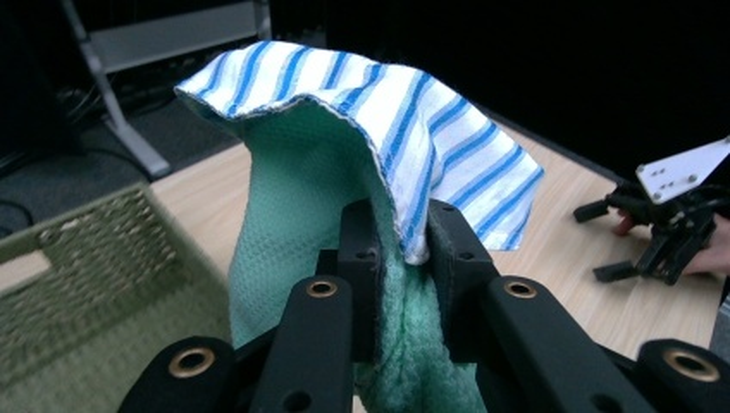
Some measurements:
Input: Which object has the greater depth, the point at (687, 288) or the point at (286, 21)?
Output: The point at (286, 21), it's more distant.
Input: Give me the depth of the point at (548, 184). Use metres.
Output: The point at (548, 184) sits about 0.56 metres away.
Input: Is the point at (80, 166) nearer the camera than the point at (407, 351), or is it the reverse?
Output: The nearer one is the point at (407, 351).
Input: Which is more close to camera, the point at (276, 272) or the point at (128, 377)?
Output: The point at (276, 272), I think.
